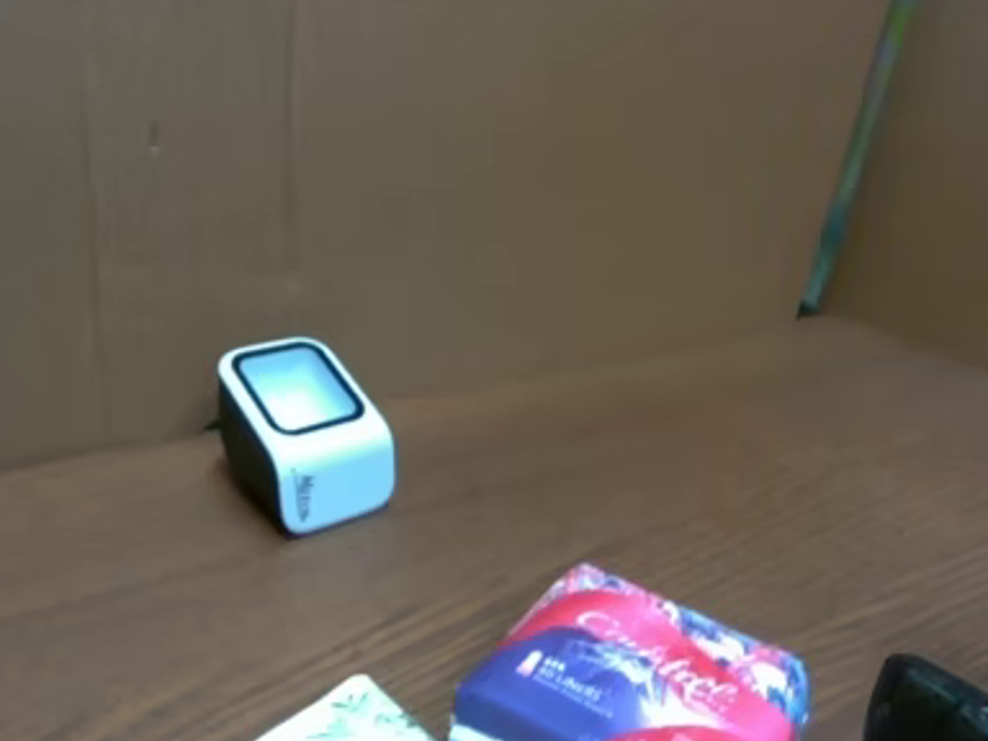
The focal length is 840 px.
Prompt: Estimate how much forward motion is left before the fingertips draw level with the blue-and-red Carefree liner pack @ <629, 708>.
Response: 19.4 centimetres

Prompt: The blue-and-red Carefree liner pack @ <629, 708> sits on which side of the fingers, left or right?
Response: right

